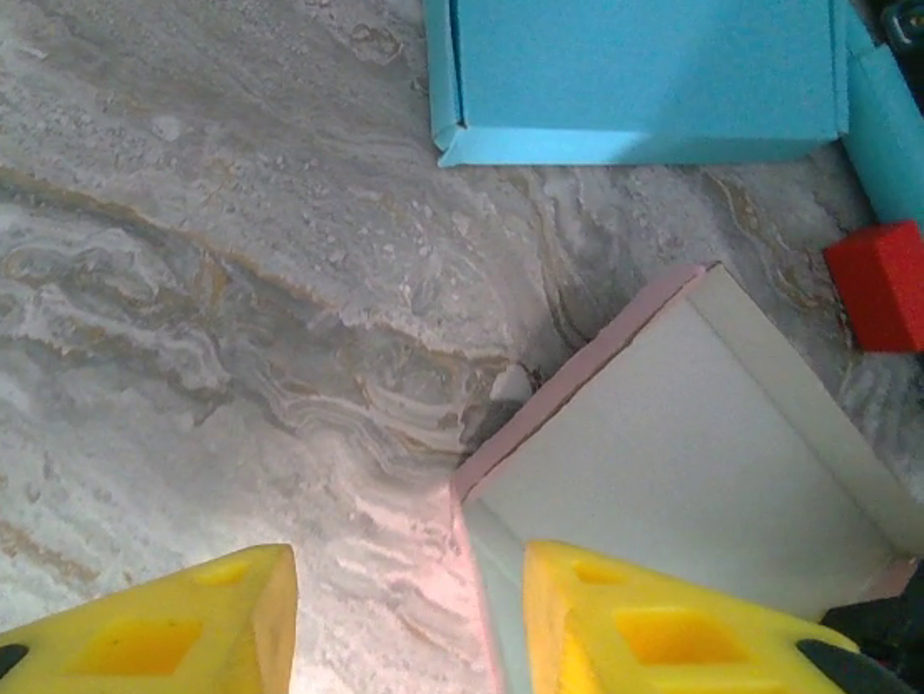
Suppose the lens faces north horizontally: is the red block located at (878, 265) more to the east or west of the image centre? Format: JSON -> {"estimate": "east"}
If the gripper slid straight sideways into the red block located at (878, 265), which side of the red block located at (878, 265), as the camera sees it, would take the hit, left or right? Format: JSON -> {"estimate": "left"}
